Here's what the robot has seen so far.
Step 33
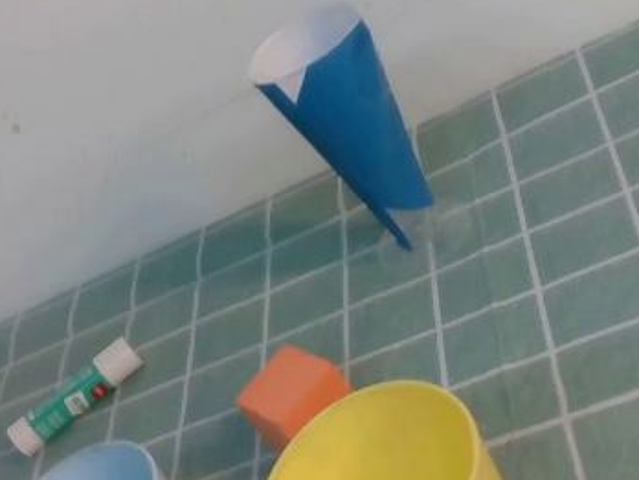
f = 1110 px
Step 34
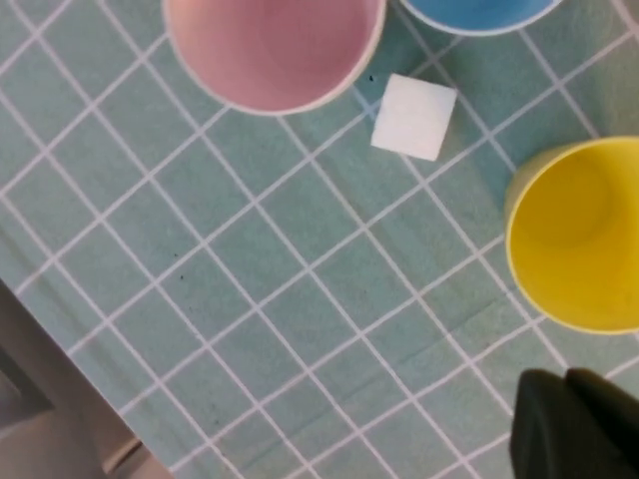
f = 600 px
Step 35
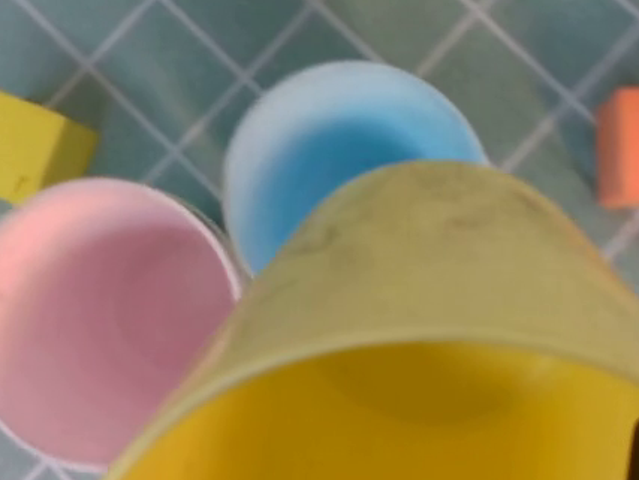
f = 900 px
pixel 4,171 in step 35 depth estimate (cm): 31.8
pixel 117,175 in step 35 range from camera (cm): 34.9
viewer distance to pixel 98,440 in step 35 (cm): 26.5
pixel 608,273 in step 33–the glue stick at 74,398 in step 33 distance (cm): 24.7
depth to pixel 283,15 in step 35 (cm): 34.6
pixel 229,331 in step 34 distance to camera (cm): 34.1
